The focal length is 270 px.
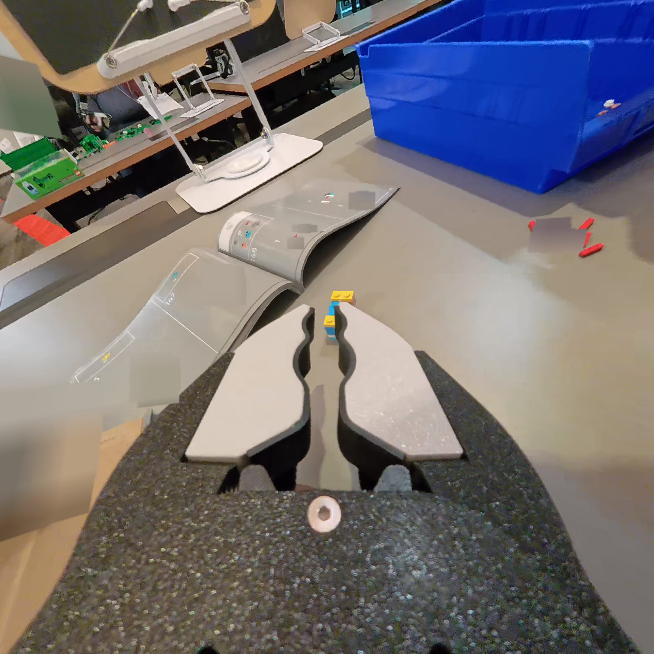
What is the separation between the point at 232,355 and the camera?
0.307ft

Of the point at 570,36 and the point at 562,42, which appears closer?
the point at 562,42

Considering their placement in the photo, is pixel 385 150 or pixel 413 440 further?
pixel 385 150

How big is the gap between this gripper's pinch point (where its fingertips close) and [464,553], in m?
0.112

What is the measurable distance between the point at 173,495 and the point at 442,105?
0.375m

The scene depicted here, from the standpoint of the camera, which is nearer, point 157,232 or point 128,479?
point 128,479

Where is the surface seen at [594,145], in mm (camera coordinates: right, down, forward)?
(204, -138, 209)

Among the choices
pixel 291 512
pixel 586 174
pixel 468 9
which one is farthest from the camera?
pixel 468 9

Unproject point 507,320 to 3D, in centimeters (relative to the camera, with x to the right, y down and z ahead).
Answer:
(12.0, -0.5, 18.3)

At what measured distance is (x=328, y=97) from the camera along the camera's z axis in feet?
6.280

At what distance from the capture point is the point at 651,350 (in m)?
0.151

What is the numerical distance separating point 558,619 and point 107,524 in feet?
0.248

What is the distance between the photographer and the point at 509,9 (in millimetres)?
351

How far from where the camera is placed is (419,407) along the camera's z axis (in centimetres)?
7.5

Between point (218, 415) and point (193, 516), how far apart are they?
0.086 ft

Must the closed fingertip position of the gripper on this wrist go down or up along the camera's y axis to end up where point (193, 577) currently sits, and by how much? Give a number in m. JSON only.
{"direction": "down", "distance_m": 0.048}

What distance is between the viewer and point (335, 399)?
178mm

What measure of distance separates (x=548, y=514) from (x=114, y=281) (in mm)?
422

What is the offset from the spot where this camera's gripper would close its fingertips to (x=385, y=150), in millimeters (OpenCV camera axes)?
(82, -235, 235)

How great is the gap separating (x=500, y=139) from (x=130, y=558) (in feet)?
1.140

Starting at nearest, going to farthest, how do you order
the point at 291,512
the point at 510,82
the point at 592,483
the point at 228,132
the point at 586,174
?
the point at 291,512, the point at 592,483, the point at 510,82, the point at 586,174, the point at 228,132

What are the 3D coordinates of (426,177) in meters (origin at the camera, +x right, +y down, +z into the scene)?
(0.113, -0.169, 0.312)

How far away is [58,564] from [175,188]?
0.511 metres

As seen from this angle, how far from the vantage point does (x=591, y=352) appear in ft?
0.518

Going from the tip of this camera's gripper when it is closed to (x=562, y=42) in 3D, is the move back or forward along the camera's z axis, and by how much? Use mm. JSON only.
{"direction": "forward", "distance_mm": 32}

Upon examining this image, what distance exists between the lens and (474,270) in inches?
8.46

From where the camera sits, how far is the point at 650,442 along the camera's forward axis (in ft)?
0.419
